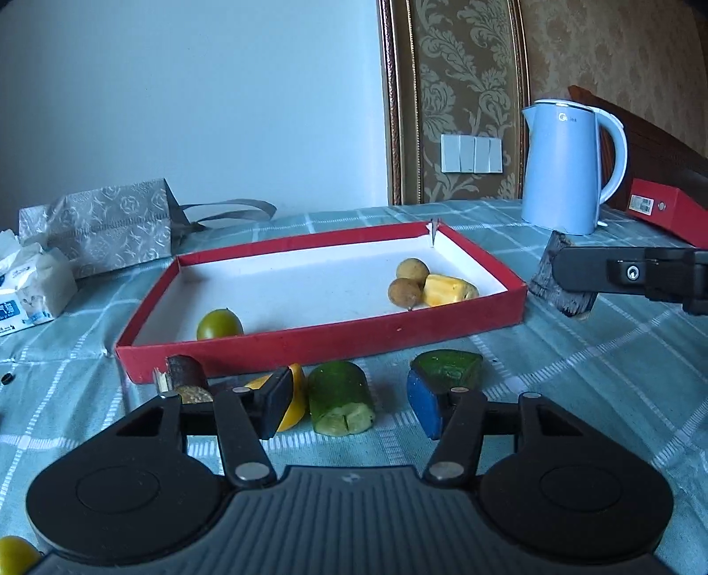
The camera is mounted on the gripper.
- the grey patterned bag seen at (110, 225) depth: 39 cm
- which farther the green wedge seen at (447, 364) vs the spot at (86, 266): the spot at (86, 266)
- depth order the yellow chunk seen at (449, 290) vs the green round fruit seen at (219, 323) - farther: the yellow chunk
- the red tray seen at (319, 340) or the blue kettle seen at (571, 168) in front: the red tray
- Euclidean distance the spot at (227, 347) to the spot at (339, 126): 65 cm
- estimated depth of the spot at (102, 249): 39 cm
